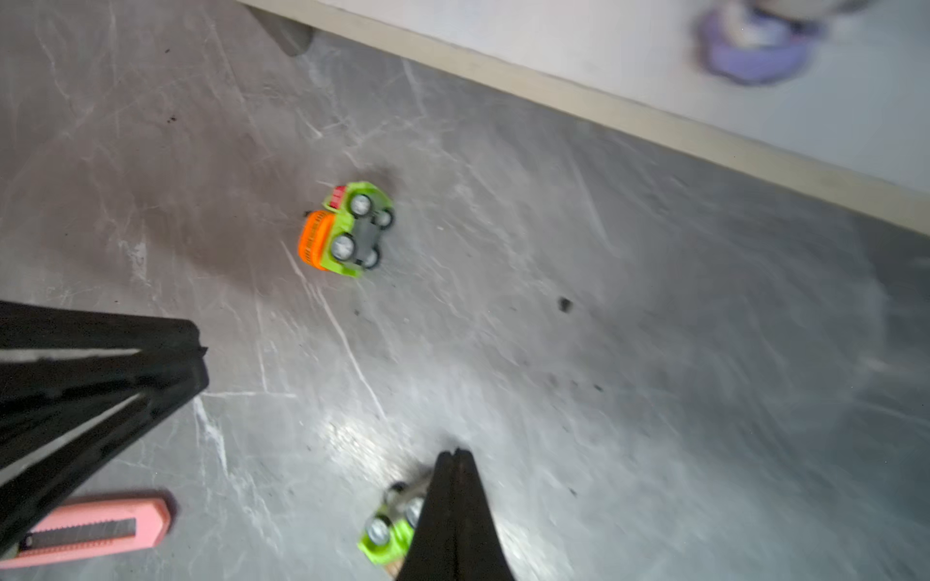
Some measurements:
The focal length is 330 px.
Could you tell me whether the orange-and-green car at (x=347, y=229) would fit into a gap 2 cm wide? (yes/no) no
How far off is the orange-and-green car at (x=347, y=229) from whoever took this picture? 16.7 cm
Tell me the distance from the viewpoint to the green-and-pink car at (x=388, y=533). 14.5 cm
